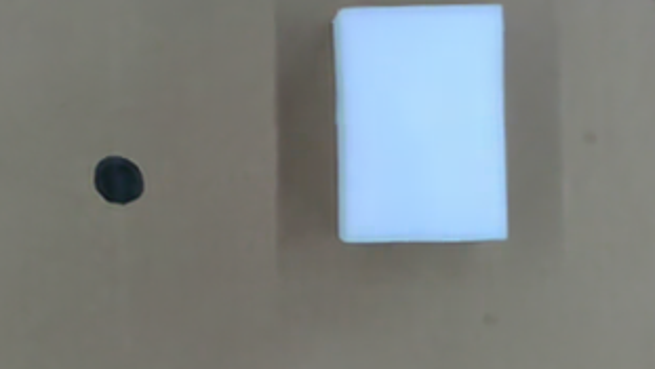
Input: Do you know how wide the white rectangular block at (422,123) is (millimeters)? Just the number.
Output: 71
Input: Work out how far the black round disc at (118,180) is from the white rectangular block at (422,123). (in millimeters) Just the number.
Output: 139
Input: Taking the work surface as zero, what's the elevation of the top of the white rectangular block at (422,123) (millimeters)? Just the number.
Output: 34
